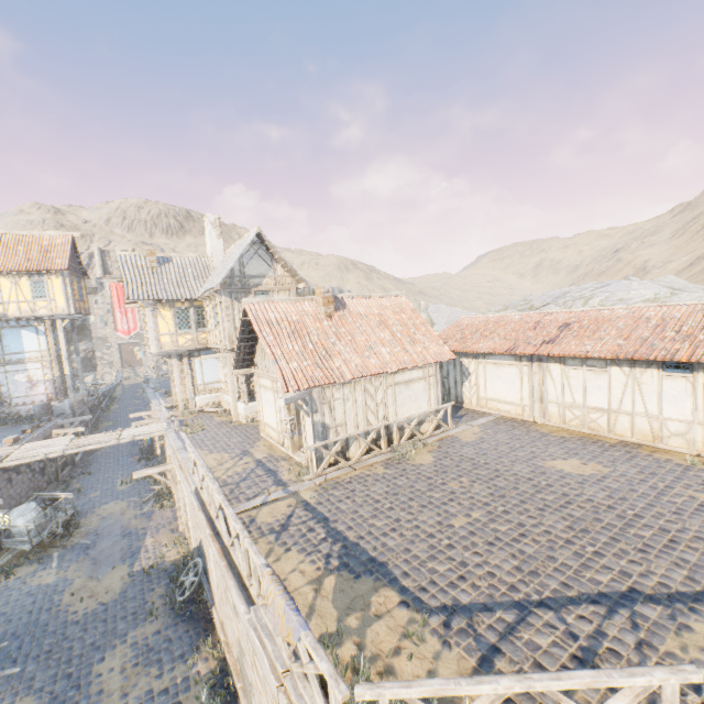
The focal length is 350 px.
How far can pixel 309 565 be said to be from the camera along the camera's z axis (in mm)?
7336

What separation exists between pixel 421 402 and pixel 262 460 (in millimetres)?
6570

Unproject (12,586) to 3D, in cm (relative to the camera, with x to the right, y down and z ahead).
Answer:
(-1190, 824, 1234)

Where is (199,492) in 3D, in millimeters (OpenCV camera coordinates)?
(-4808, 4426, 11109)

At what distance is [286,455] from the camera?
13508 mm

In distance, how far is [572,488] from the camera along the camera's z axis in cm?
941

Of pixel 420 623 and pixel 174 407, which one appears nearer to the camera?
pixel 420 623

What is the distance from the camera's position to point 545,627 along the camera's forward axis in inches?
216

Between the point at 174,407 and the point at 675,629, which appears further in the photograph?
the point at 174,407

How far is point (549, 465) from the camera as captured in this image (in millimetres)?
10844

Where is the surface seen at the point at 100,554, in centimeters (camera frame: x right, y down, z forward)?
(-981, 792, 1373)

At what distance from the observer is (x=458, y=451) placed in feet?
41.1

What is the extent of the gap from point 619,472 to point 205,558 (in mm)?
12653

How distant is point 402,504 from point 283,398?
171 inches

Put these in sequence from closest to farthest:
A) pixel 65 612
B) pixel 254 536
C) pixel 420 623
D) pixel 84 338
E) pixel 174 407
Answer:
pixel 420 623
pixel 254 536
pixel 65 612
pixel 174 407
pixel 84 338

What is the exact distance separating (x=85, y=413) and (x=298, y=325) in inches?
973

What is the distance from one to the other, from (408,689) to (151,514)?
16825 millimetres

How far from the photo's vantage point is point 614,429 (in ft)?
40.7

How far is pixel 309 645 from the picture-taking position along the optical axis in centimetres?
424

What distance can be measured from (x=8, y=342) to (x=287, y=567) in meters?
27.7

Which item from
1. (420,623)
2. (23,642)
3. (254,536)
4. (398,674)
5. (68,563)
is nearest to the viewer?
(398,674)

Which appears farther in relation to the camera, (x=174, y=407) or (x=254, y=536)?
(x=174, y=407)

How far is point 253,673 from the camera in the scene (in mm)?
6816
